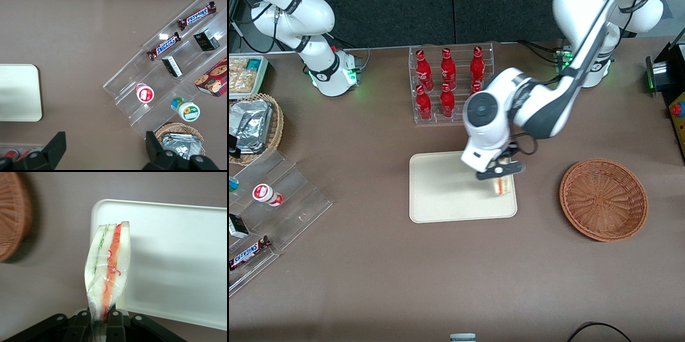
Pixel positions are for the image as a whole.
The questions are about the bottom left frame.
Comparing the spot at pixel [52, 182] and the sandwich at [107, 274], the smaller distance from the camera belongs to the sandwich at [107, 274].
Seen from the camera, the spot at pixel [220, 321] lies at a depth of 32.4 cm.
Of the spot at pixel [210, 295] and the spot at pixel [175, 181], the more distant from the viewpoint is the spot at pixel [210, 295].
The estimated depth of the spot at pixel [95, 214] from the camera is 32.1 cm.
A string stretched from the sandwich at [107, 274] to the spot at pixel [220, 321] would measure 34.7 cm.
